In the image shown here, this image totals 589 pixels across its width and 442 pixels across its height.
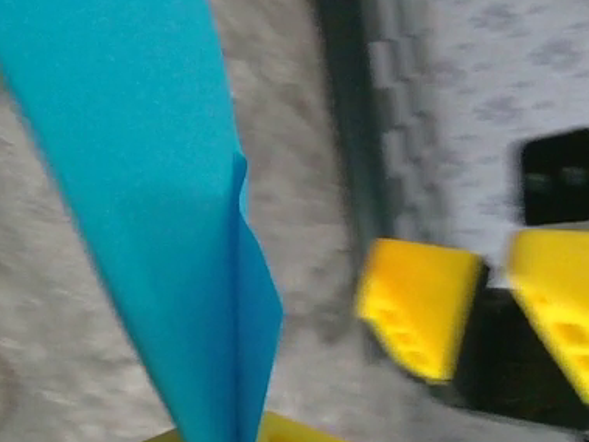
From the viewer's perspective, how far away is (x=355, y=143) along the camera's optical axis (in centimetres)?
53.8

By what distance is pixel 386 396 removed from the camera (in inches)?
25.19

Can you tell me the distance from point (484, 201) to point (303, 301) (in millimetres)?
360

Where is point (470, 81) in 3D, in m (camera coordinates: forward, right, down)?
(0.769, 0.212, -0.170)

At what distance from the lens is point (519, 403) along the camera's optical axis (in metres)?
0.251

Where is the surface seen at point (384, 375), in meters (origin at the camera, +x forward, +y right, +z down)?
(0.637, 0.090, 0.158)

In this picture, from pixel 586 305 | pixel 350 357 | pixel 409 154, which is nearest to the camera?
pixel 586 305

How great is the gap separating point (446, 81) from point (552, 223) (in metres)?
0.542

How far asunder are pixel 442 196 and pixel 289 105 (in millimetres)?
295

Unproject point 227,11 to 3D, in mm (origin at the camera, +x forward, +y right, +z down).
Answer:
(395, -44, -137)

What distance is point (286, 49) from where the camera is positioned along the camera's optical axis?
0.472m

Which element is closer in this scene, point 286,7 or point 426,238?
point 286,7

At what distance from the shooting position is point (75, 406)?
0.867ft

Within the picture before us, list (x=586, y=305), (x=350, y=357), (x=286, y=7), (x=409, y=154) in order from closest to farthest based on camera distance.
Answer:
(x=586, y=305) → (x=286, y=7) → (x=350, y=357) → (x=409, y=154)

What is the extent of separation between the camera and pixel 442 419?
2.443 ft

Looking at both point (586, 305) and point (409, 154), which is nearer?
point (586, 305)

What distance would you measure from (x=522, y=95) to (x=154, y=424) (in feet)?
1.972

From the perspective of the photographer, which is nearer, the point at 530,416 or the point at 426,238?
the point at 530,416

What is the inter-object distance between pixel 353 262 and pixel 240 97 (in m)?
0.225

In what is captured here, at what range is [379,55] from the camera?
1.763 ft

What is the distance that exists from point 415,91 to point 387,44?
8.5cm

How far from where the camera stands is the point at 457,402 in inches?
10.34

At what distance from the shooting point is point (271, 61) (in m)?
0.447
